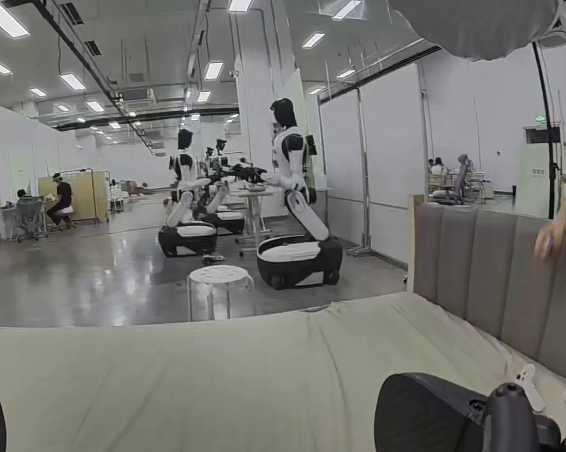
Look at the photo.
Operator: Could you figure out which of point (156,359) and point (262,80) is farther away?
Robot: Point (262,80).
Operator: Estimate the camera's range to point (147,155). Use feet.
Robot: 24.8 feet.
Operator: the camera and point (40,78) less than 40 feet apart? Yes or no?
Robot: Yes.
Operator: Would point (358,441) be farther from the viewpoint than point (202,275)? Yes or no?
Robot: No.
